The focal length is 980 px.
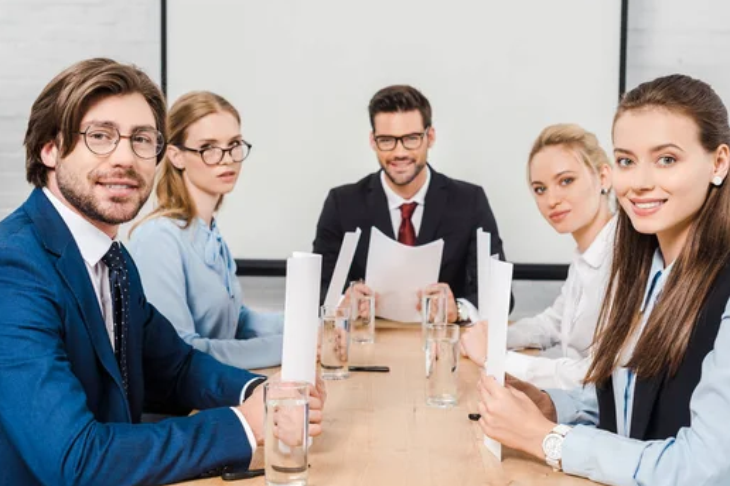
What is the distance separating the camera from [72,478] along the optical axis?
1338mm

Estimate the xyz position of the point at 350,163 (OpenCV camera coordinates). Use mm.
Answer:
(-61, -328, 4016)

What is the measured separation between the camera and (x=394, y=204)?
3.67 meters

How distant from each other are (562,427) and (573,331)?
3.68 ft

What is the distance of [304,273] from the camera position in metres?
1.44

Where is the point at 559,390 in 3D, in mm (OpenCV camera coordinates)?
(384, 292, 1929)

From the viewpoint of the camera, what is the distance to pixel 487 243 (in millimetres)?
2378

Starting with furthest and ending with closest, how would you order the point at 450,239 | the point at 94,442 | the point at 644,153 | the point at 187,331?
the point at 450,239 → the point at 187,331 → the point at 644,153 → the point at 94,442

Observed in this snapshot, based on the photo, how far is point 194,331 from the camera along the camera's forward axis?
2489 mm

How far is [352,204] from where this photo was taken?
3.68 meters

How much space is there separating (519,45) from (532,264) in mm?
892

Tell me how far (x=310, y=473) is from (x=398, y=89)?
235 centimetres

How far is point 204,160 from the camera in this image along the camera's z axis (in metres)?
2.71

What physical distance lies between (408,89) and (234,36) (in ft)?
2.70

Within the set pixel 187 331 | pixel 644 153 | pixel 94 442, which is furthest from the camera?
pixel 187 331

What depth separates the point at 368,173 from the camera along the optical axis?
4.01m

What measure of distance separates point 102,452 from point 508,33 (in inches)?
117

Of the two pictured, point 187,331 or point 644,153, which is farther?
point 187,331

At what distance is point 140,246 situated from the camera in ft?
8.12

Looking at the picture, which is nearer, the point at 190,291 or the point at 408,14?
the point at 190,291

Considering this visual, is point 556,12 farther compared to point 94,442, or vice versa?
point 556,12

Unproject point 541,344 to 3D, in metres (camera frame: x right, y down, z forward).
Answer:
(0.53, 0.30, 2.93)

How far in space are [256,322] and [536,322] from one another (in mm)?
850
